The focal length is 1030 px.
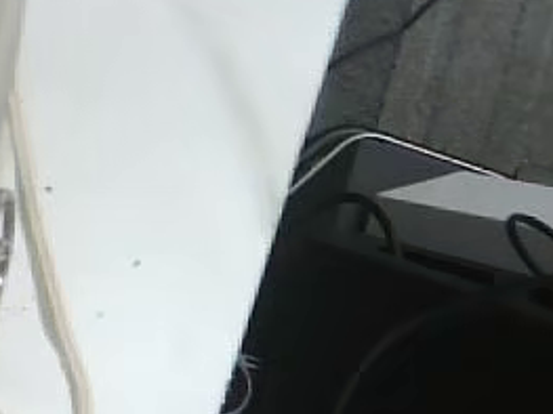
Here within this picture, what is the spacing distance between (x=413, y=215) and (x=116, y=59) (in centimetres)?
61.9

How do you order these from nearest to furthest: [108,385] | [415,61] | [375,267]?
[108,385] → [375,267] → [415,61]

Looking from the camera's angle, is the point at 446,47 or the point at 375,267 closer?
the point at 375,267

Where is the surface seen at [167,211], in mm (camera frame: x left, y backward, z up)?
(32, -301, -1)

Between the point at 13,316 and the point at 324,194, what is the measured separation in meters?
0.689

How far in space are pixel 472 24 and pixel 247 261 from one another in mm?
928

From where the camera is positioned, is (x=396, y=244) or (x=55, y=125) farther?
(x=396, y=244)

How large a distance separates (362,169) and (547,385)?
0.446m

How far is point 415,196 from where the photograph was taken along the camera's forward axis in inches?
36.16

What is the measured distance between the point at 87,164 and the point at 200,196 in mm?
35

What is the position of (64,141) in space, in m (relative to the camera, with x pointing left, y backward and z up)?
(0.061, -0.295, 0.019)

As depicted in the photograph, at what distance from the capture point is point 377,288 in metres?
0.765

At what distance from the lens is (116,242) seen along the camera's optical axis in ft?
0.972

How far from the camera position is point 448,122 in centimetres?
116.6

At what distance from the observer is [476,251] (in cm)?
81.3

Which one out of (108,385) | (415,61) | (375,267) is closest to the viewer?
(108,385)

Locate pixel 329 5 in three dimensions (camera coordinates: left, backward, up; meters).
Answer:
(-0.016, -0.321, 0.061)

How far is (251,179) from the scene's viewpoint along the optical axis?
1.011 ft

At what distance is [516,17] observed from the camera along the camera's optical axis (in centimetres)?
119.5

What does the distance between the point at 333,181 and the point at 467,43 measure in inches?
11.41

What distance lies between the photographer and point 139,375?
294 millimetres

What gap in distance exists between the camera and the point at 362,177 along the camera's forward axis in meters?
1.002

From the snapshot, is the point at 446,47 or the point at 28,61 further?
the point at 446,47
